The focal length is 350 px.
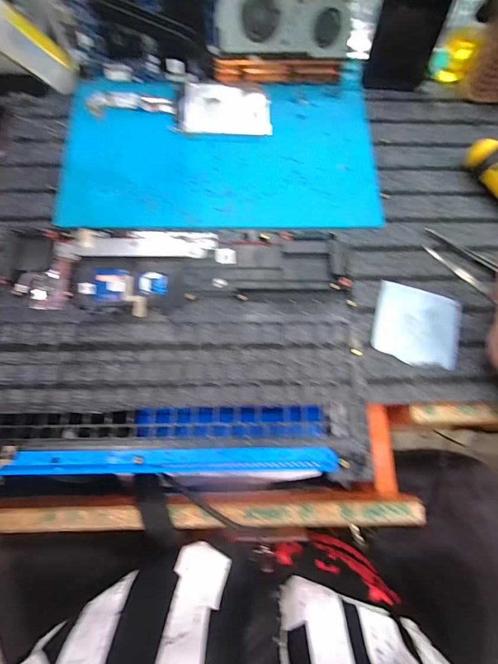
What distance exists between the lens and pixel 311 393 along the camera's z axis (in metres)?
0.320

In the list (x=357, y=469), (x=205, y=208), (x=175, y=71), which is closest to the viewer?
(x=357, y=469)

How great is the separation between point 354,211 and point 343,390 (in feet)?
0.644

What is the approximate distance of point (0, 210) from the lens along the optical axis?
14.98 inches

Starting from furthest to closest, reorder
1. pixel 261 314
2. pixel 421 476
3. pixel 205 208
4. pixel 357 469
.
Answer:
pixel 421 476
pixel 205 208
pixel 261 314
pixel 357 469

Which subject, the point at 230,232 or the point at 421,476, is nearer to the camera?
the point at 230,232

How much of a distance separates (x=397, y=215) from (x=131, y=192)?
0.291 meters

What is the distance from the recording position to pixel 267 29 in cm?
39.4

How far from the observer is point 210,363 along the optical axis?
0.326m

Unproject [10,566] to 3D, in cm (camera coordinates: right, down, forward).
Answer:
(-29.3, 28.9, 42.9)

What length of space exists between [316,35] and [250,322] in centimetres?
34.5

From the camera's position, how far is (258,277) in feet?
1.150

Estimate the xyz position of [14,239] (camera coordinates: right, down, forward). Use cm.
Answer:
(-23.8, -9.4, 35.3)

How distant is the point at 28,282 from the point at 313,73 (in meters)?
0.407

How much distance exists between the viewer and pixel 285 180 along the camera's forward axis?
0.393 metres

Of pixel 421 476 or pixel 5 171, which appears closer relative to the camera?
pixel 5 171

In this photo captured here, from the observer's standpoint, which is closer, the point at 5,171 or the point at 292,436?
the point at 292,436

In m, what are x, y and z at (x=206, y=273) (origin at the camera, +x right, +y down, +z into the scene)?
(-0.043, -0.059, 0.352)

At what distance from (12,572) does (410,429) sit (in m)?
0.991

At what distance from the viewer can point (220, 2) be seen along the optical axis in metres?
0.374

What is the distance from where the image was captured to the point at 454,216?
0.385 m

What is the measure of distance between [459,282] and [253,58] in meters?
0.348

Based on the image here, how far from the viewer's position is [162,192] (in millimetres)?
379
